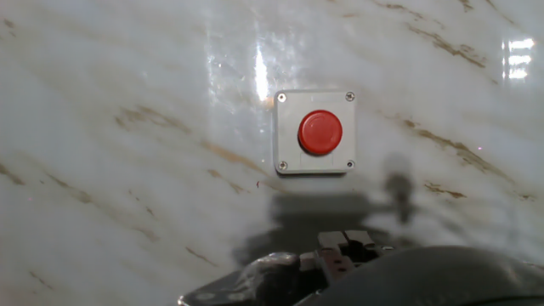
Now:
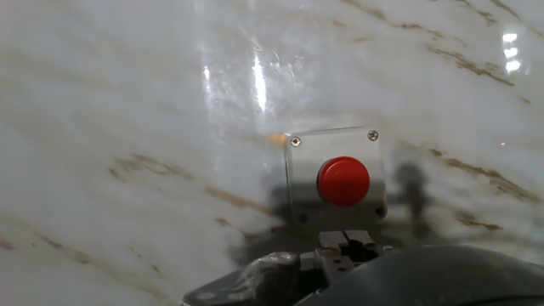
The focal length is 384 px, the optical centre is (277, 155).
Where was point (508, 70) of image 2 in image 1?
[481, 53]
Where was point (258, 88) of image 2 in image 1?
[254, 54]
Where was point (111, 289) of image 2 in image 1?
[109, 226]
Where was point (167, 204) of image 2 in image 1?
[165, 153]
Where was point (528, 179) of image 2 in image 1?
[492, 153]
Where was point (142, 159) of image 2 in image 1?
[145, 111]
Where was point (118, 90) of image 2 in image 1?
[127, 47]
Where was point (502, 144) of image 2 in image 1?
[470, 121]
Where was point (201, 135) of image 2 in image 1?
[200, 93]
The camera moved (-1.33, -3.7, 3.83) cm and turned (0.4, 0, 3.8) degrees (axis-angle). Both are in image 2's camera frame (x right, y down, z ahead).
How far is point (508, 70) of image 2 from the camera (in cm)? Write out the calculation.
Match in image 1: (481, 53)
Lens distortion: small
Without the rotation = (481, 53) rotated by (-0.4, 0, -3.8) degrees = (473, 43)
Disparity in x = 473 − 508 = -35 px
Pixels from centre = 473 − 277 = 196 px
Depth = (focal length × move right − pixels from centre × move ahead) / disparity = (384 × (-1.33) − 196 × 3.83) / (-35) = (-510.72 − 750.68) / (-35) = -1261.4 / (-35) = 36.0 cm
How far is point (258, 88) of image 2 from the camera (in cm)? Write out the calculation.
Match in image 1: (254, 54)
Lens distortion: small
Without the rotation = (254, 54) rotated by (-0.4, 0, -3.8) degrees = (247, 59)
Disparity in y = 59 − 88 = -29 px
Pixels from centre = 59 − 155 = -96 px
Depth = (focal length × move down − pixels from centre × move ahead) / disparity = (384 × (-3.7) − (-96) × 3.83) / (-29) = (-1420.8 − (-367.68)) / (-29) = -1053.12 / (-29) = 36.3 cm
